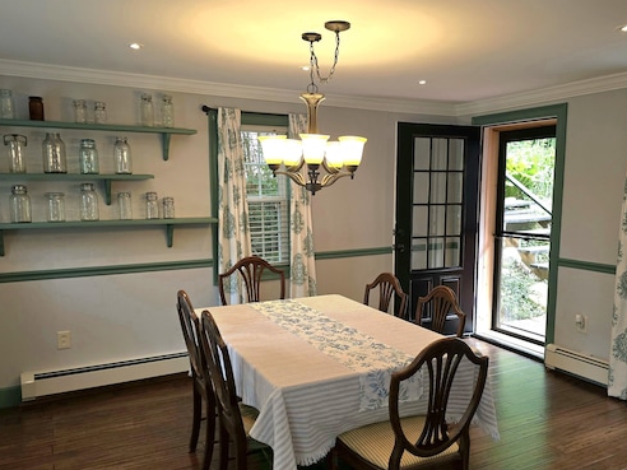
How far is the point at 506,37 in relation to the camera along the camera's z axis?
294 cm

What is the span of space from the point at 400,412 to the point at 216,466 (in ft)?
4.08

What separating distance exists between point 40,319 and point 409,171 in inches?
132

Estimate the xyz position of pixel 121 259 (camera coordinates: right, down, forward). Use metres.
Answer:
(-1.46, 0.19, 4.29)

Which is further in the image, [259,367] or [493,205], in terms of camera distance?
[493,205]

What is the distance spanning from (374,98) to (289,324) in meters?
2.68

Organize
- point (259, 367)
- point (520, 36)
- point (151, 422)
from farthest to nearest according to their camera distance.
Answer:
point (151, 422)
point (520, 36)
point (259, 367)

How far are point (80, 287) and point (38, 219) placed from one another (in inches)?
22.2

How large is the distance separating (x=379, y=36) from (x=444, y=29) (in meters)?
0.35

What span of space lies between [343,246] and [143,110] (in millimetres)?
2074

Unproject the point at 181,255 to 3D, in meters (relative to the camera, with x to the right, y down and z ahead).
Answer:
(-1.06, 0.17, 4.50)

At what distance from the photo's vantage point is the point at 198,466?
3.05 meters

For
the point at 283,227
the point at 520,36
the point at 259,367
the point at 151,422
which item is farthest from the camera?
the point at 283,227

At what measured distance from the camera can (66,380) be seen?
4056mm

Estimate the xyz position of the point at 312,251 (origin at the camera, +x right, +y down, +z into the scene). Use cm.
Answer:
(0, 15, 483)

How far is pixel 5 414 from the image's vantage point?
3.84 m

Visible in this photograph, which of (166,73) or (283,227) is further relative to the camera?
(283,227)

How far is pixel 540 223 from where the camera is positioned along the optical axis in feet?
17.4

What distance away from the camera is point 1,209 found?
3901mm

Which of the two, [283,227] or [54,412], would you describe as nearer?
[54,412]

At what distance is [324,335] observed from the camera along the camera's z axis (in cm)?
292

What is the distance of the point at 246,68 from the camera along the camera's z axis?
3847 millimetres

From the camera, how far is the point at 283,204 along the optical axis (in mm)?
4869
